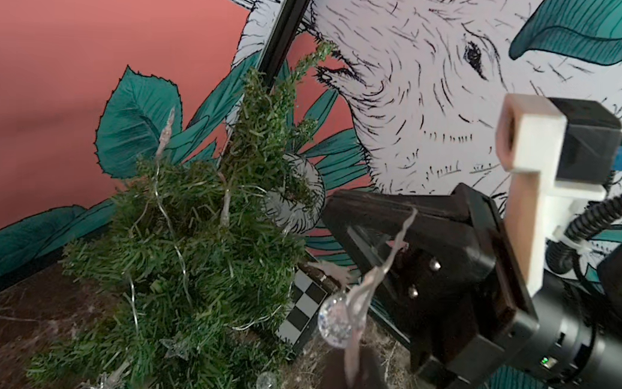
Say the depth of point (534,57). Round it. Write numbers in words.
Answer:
twenty-two inches
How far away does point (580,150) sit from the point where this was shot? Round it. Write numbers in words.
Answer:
seven inches
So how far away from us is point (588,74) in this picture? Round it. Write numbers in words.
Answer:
twenty-one inches
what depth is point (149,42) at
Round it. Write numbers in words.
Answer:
twenty-one inches
